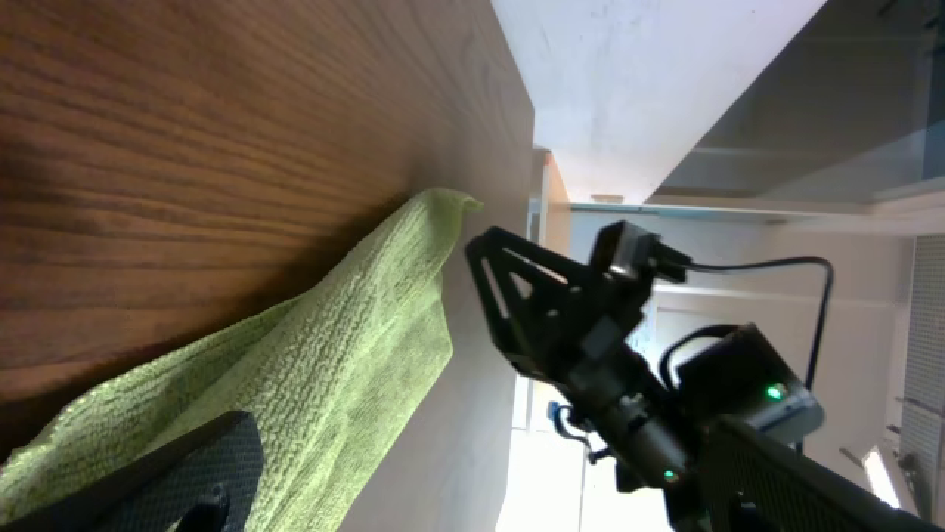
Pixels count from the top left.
Hey, is the cloth at pixel 330,364 within 30 cm of your fingertips right now?
1. Yes
2. No
-> 1
